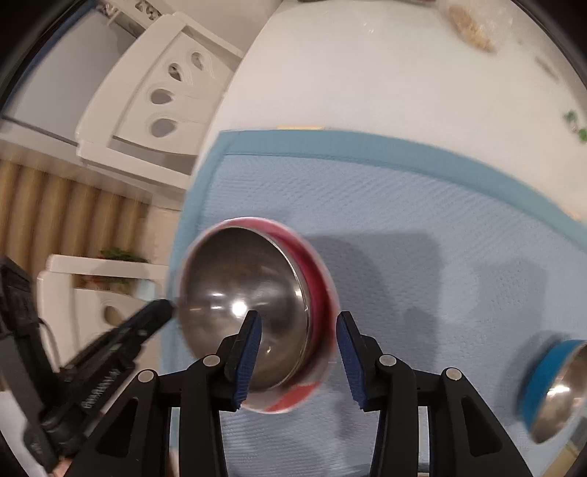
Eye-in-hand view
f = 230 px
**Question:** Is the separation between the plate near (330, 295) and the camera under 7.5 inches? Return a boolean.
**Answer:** true

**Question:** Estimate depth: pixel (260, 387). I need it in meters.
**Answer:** Close to 0.125 meters.

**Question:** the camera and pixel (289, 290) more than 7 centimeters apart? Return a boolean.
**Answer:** true

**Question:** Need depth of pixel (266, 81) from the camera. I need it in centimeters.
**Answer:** About 24.4 centimeters.

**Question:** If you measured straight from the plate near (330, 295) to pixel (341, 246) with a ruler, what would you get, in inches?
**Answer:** roughly 2.7 inches

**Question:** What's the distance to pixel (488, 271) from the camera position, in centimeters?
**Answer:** Pixel (488, 271) sits about 14.6 centimeters away.

